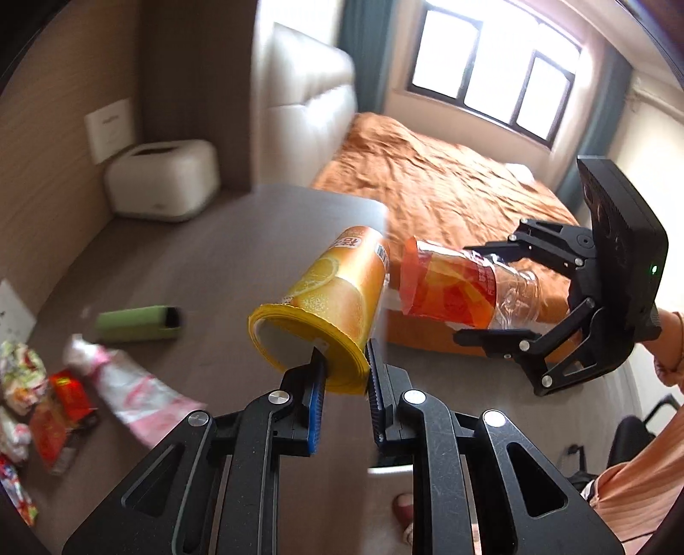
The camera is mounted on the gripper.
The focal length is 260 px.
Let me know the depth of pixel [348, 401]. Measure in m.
0.193 m from the camera.

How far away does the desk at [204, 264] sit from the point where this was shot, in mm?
The depth is 264 mm.

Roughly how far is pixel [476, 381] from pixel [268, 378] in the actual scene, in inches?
Close to 45.9 in.

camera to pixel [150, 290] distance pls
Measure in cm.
About 22.7 cm.

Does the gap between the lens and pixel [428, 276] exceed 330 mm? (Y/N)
N

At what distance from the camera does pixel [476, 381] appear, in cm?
It's roughly 106.3 cm from the lens.

